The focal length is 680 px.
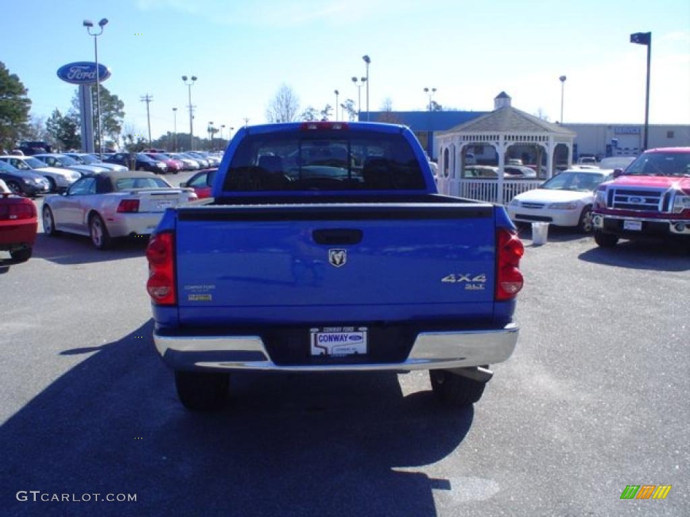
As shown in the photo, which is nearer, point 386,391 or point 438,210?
point 438,210

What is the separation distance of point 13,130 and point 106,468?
8442cm

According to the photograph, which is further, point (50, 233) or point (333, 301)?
point (50, 233)

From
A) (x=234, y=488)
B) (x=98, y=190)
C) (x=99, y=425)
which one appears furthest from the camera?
(x=98, y=190)

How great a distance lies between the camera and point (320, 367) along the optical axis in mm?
3908

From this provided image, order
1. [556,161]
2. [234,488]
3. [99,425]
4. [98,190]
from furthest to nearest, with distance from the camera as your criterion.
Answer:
[556,161], [98,190], [99,425], [234,488]

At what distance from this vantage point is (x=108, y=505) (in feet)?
11.6

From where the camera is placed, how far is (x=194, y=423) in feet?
15.3

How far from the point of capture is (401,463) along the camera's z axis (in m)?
4.05

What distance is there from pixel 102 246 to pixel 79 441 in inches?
359

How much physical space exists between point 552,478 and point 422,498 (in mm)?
801

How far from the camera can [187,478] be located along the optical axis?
3.83 metres

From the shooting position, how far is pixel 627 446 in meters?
4.30

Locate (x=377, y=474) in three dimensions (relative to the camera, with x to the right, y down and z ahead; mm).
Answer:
(185, 1249, 3910)

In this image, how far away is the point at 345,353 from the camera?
3.95 meters

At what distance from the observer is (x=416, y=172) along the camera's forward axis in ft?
18.9

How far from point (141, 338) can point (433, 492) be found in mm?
4033

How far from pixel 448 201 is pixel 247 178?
5.63 ft

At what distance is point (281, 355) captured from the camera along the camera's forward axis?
12.9 feet

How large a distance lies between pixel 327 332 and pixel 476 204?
44.9 inches

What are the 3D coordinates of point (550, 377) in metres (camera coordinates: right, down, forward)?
(1.72, 1.00, 5.67)

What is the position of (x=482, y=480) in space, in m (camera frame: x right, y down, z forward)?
(0.78, 1.26, 3.84)

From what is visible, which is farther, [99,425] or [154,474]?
[99,425]
